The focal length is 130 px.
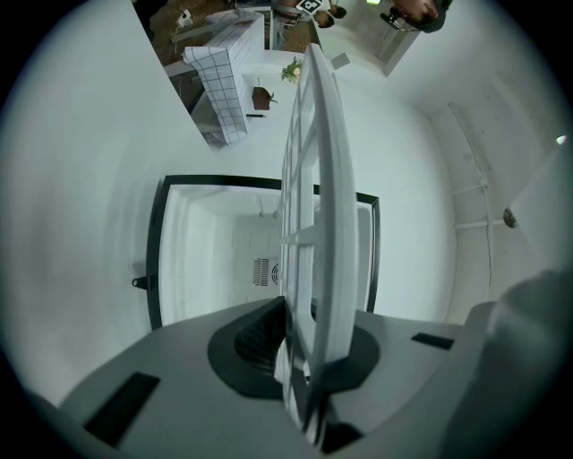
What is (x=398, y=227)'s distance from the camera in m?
0.73

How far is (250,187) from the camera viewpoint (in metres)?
0.23

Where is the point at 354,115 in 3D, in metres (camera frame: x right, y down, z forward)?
(0.542, -0.937, 0.835)

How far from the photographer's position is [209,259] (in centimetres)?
39.4

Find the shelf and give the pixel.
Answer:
(316,214)

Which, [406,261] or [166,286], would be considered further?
[406,261]

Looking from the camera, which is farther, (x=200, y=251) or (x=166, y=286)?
(x=200, y=251)

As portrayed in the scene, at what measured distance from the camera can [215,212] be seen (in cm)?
37.6

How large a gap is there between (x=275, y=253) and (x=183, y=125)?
0.55 meters

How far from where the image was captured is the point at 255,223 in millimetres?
429

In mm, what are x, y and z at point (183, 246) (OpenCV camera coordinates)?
(-244, 37, 274)

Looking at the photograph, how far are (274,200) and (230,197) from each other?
3.63 inches

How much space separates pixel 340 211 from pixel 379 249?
0.28 metres

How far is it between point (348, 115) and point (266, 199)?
3.770 feet

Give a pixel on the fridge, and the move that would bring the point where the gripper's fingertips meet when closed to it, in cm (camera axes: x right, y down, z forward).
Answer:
(206, 252), offset (-25.5, 1.3, 26.7)

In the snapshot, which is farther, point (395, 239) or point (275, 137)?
point (395, 239)

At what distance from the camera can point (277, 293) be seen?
1.348 ft

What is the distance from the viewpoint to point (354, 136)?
2.589 ft

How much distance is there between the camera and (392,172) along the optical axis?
78.8 cm
